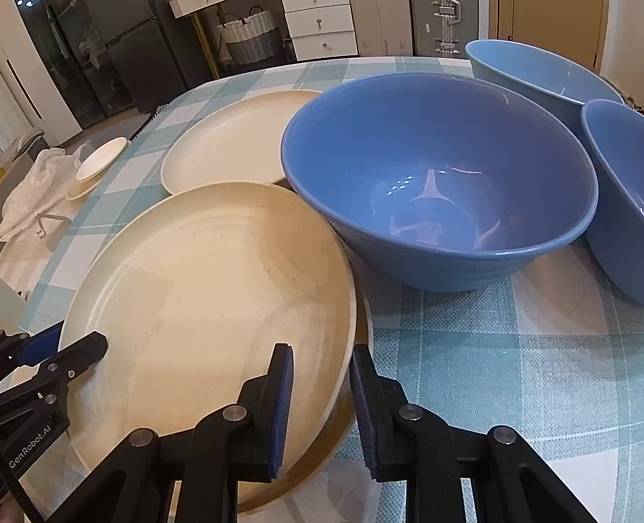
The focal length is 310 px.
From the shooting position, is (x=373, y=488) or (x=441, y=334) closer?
(x=373, y=488)

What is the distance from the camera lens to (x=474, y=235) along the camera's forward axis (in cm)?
20.1

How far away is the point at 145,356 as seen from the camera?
160mm

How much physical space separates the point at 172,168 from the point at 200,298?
0.671 ft

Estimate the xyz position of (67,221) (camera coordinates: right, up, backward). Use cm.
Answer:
(-53.9, 9.3, -49.3)

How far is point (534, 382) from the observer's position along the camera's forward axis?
144 millimetres

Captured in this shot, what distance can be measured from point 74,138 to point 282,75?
331.9 centimetres

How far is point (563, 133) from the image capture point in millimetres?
142

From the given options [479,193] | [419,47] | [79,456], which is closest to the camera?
[79,456]

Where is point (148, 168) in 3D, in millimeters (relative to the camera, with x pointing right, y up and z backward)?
(-245, 135, -379)

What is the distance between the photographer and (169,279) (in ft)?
0.62

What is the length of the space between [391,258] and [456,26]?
73.64 inches

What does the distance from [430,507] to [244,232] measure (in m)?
0.18

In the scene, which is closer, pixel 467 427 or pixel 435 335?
pixel 467 427

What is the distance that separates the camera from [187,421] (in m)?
0.14

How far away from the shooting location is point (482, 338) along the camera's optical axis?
0.17 m

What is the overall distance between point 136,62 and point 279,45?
41.69 inches

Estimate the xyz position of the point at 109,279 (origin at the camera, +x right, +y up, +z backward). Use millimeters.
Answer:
(-153, -11, -187)

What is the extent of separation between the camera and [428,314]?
0.18 metres

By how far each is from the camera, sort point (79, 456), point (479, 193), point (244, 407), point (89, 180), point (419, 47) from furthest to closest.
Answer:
point (419, 47), point (89, 180), point (479, 193), point (79, 456), point (244, 407)

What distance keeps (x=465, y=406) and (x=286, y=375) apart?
114mm

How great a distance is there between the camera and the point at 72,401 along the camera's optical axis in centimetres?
13.3

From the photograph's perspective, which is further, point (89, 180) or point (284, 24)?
point (284, 24)
